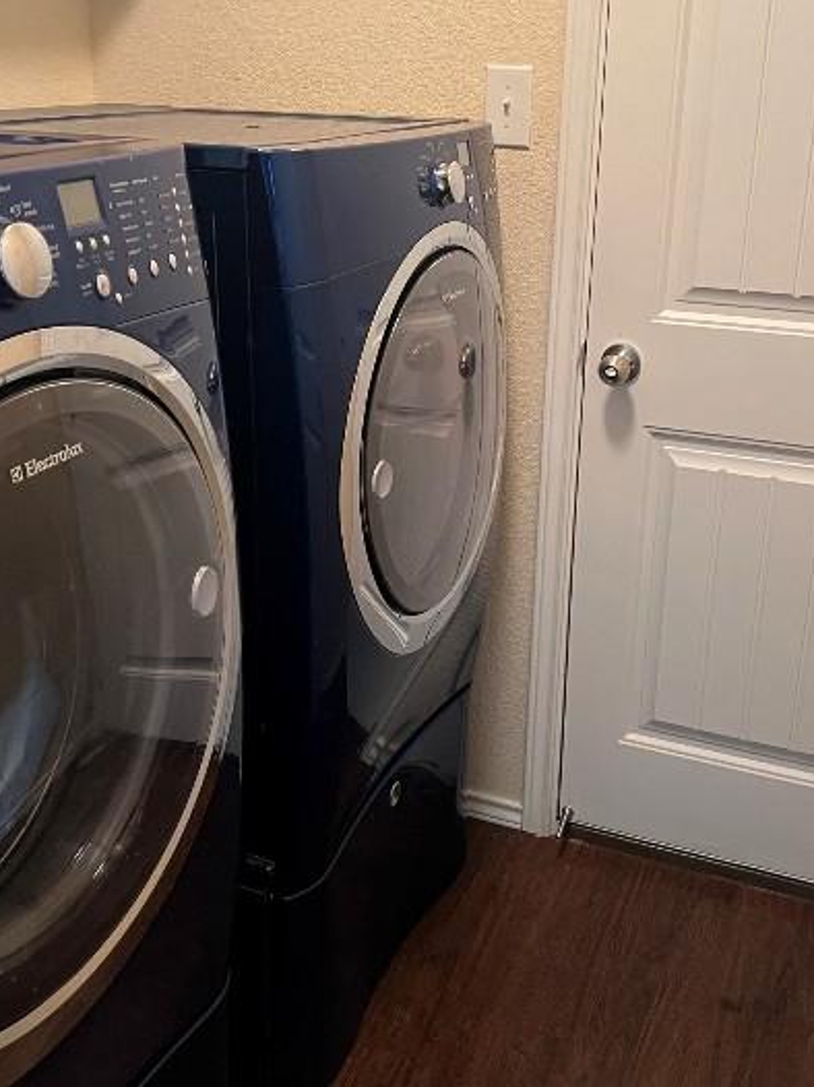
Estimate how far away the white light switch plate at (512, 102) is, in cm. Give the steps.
Edge pixels: (510, 64), (508, 149)
Actual span ≈ 13.0 cm
Span in the image = √((510 - 508)² + (149 - 64)²) = 85 px
Focal length ≈ 1160 px
Distance = focal length · actual span / span in the image = 1160 · 13.0 / 85 = 177.4 cm
